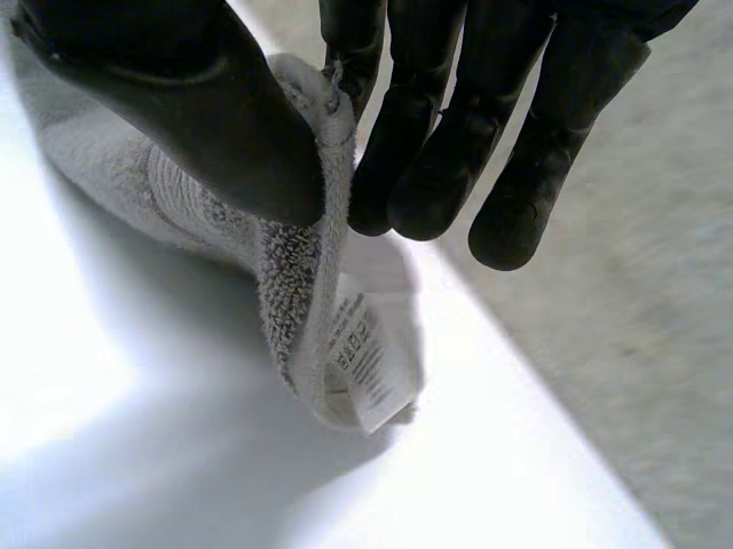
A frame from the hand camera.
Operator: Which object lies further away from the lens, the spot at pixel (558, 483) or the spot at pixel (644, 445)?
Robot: spot at pixel (644, 445)
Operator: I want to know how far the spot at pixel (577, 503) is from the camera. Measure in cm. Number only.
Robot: 43.4
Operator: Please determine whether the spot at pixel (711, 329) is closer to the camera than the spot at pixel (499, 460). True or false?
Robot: false
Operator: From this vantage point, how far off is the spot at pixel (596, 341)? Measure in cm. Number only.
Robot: 54.4
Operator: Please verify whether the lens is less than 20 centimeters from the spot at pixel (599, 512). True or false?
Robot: false
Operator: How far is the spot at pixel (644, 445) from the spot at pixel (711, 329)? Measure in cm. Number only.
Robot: 15.3
